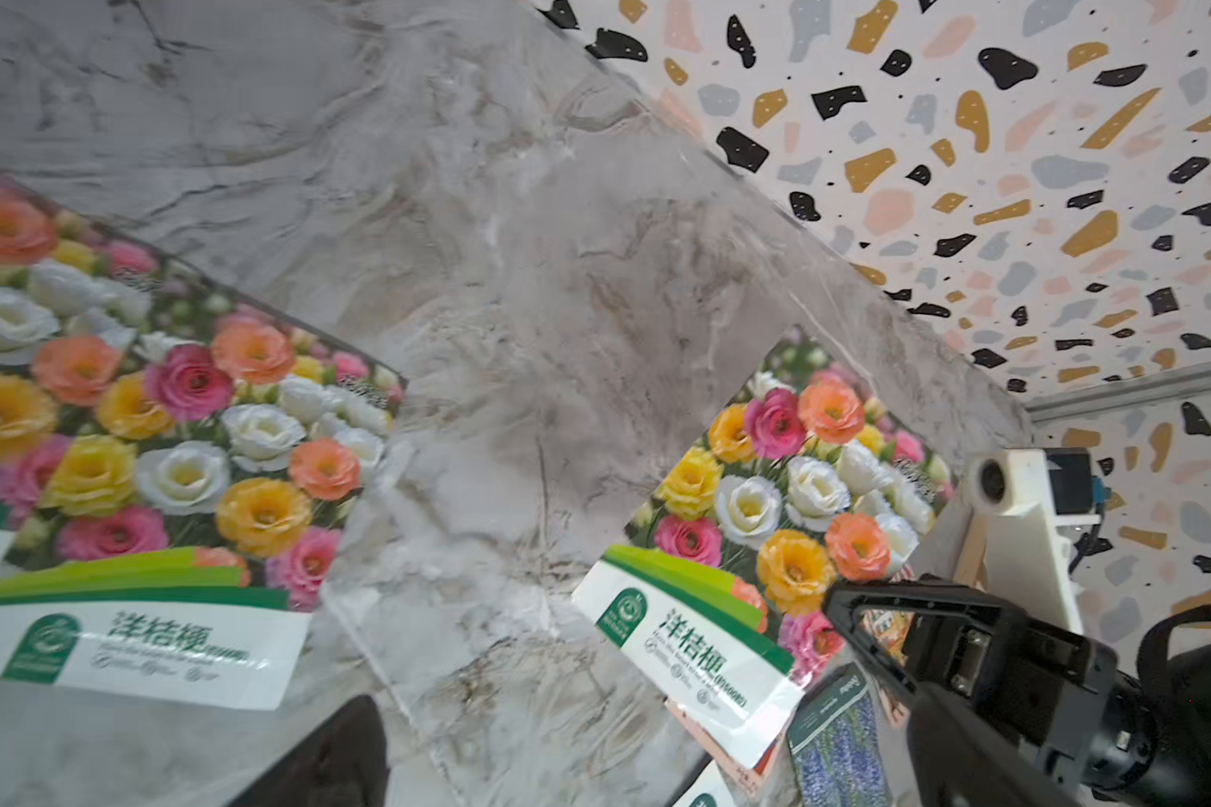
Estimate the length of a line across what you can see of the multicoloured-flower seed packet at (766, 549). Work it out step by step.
True size ≈ 17.0 cm
Edge pixels: (657, 683), (884, 405)
Size in the image = √((884 − 657)² + (683 − 405)²) = 359 px
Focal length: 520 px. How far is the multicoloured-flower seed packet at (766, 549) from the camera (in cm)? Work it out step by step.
Distance = focal length × true size ÷ size in the image = 520 × 17.0 ÷ 359 = 24.6 cm
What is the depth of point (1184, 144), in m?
0.445
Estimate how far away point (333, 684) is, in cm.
26.7
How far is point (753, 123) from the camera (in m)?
0.491
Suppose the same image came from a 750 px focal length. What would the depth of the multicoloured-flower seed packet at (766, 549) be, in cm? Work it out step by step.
Distance = focal length × true size ÷ size in the image = 750 × 17.0 ÷ 359 = 35.5 cm
